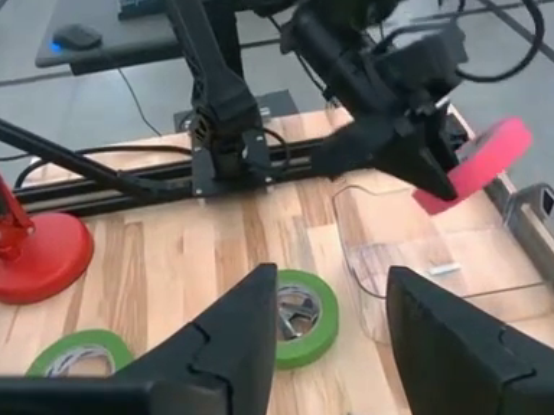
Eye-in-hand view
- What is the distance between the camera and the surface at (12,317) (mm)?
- 610 millimeters
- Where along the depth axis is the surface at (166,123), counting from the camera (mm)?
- 2475 millimeters
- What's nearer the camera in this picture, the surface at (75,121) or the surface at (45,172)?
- The surface at (45,172)
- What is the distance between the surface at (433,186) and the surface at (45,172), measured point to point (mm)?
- 668 millimeters
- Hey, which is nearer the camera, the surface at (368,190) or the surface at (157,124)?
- The surface at (368,190)
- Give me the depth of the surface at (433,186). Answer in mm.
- 400 millimeters
